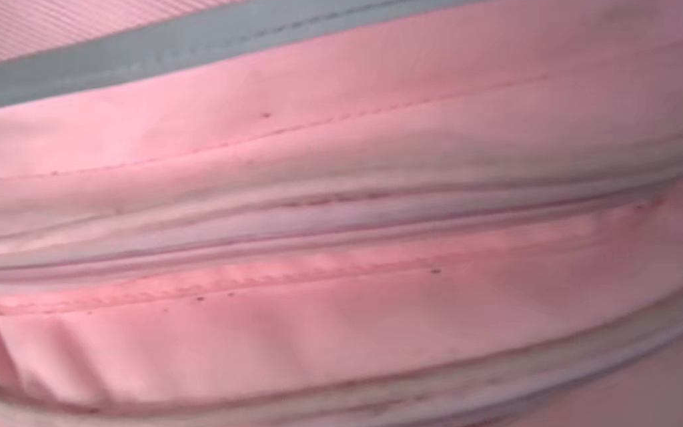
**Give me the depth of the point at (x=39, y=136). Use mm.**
86mm

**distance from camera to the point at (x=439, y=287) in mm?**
92mm

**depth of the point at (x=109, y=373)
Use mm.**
78mm

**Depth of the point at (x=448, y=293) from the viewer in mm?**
92mm

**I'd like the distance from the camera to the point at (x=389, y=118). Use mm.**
93mm

